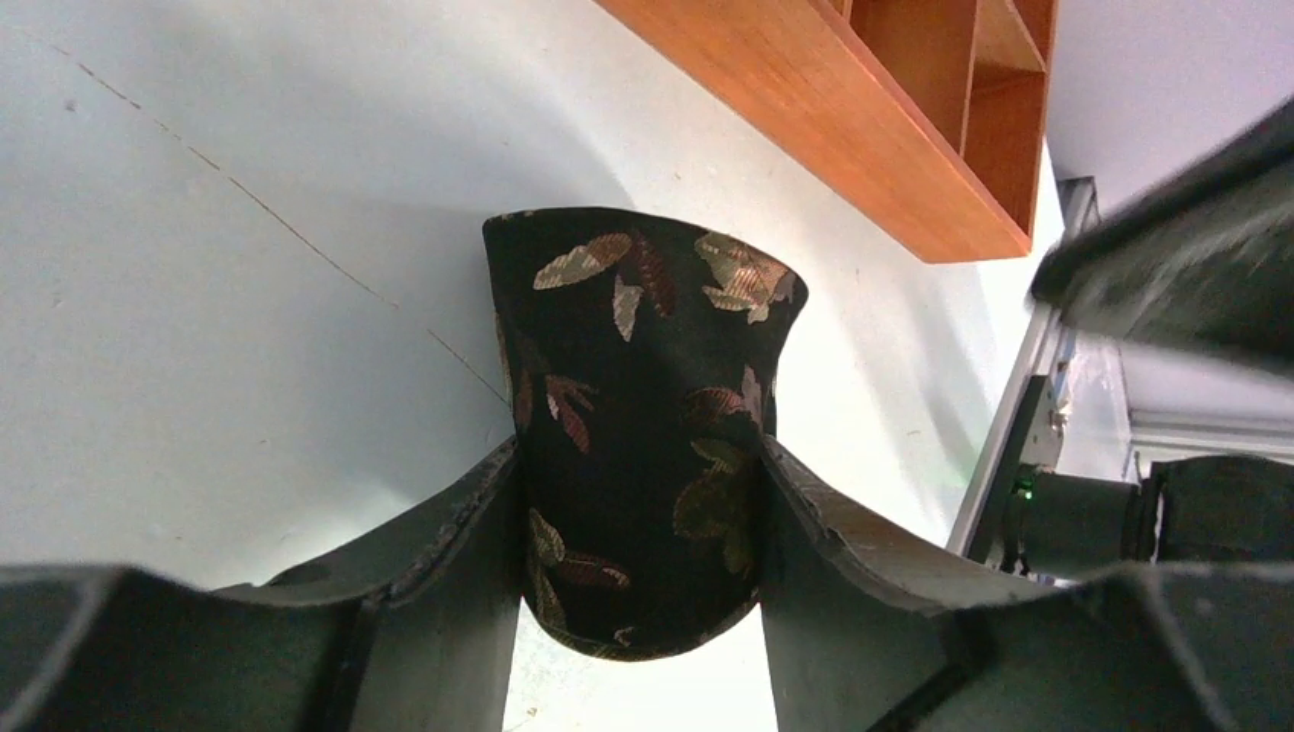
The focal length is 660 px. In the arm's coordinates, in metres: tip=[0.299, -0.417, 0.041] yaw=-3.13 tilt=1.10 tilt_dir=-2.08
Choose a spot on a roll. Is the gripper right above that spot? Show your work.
Roll: pixel (641, 321)
Where the gripper would land: (556, 435)
Gap right in the picture ≈ -0.029 m (measured in the arm's xy plane; from this camera angle, the point appears right of the landing spot)
Gap up in the picture ≈ 0.025 m
Picture right, in the arm's axes = (cos(yaw), sin(yaw)) = (cos(-3.13), sin(-3.13)) = (-1.000, -0.012)
Picture up, in the arm's axes = (-sin(yaw), cos(yaw)) = (0.012, -1.000)
Move = gap right · picture right + gap up · picture up = -0.029 · (-1.000, -0.012) + 0.025 · (0.012, -1.000) = (0.029, -0.025) m
Target = tip + move = (0.299, -0.417) + (0.029, -0.025) = (0.328, -0.442) m
Distance to move = √(0.029² + (-0.025)²) = 0.038 m
Lined up (within 0.02 m)? 0.038 ≥ 0.02, so no
